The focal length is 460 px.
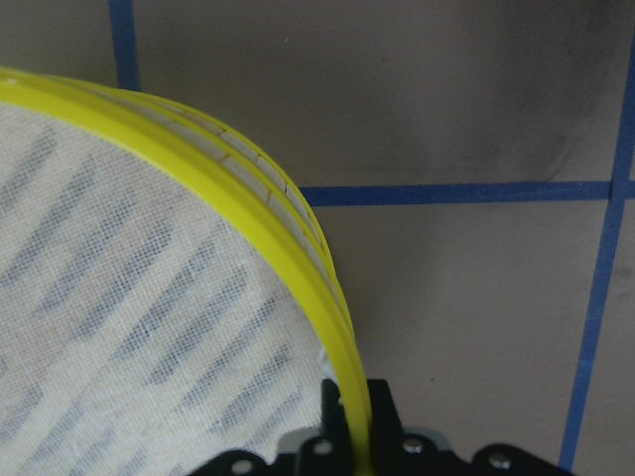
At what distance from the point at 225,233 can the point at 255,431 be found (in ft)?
0.236

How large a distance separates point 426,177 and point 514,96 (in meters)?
0.057

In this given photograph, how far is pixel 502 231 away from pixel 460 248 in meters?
0.024

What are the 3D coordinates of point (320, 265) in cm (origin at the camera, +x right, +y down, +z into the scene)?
(-0.1, 0.9, 13.0)

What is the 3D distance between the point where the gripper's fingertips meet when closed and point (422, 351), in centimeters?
10.9

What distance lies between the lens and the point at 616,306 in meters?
0.260

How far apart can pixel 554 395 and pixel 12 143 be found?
29.5 cm

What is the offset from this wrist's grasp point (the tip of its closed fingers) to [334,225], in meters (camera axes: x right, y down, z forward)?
(-0.005, -0.065, 0.075)

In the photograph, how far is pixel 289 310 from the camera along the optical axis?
0.483 ft

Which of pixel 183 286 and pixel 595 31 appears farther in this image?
pixel 595 31

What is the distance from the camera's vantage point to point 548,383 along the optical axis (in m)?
0.272

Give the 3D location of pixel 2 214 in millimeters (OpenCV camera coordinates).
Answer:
(-95, -6, 135)

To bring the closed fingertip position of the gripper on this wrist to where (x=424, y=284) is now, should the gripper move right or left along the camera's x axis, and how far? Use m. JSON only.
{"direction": "right", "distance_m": 0.043}

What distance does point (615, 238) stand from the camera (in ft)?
0.813

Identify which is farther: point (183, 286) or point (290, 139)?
point (290, 139)

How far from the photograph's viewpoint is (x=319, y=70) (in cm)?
21.3

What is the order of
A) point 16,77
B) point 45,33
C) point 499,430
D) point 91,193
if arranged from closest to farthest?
1. point 16,77
2. point 91,193
3. point 45,33
4. point 499,430

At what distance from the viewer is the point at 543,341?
0.263 metres

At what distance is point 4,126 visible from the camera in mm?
128

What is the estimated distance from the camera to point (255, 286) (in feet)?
0.475

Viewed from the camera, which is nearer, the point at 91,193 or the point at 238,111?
the point at 91,193

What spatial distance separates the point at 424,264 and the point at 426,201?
0.034 meters

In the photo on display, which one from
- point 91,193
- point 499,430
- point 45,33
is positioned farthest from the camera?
point 499,430

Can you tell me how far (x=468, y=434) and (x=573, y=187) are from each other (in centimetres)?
15.7

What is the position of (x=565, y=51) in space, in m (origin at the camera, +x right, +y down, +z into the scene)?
(0.115, -0.088, 0.218)

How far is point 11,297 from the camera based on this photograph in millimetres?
141

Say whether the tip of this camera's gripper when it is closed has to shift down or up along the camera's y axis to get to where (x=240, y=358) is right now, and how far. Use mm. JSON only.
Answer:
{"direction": "up", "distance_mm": 19}
